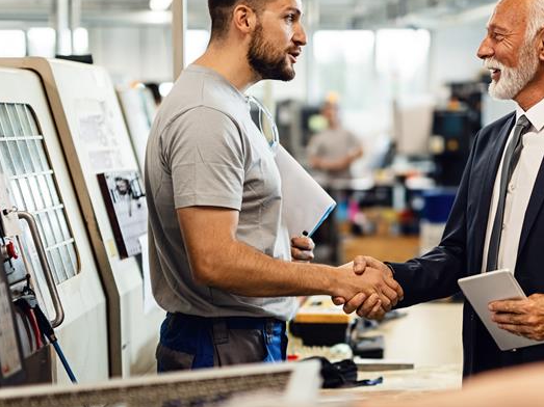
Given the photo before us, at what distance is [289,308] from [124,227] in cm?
106

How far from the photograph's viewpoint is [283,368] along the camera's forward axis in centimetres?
115

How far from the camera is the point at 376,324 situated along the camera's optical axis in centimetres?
357

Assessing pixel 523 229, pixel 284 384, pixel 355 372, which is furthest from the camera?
pixel 355 372

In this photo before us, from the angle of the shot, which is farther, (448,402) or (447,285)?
(447,285)

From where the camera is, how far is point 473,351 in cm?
221

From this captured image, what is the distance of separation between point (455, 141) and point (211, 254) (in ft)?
21.9

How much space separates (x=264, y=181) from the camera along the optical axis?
84.6 inches

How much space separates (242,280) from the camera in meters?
2.02

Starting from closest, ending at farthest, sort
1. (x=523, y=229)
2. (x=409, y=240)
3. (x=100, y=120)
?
(x=523, y=229) → (x=100, y=120) → (x=409, y=240)

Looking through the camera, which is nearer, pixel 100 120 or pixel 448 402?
pixel 448 402

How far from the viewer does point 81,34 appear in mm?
16111

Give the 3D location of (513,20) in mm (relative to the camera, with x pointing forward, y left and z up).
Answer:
(2223, -597, 456)

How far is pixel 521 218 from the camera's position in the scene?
2087 mm

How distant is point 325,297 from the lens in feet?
12.1

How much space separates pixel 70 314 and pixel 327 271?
849 millimetres

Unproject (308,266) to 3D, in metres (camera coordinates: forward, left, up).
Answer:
(2.12, -0.08, -0.15)

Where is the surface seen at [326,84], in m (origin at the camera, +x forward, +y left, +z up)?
(17.02, -1.01, 2.22)

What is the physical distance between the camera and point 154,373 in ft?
10.9

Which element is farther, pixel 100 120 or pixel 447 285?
pixel 100 120

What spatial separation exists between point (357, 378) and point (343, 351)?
0.40 metres

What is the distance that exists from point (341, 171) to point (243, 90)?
8.01m

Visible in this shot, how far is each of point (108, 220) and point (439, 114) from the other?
5.85m
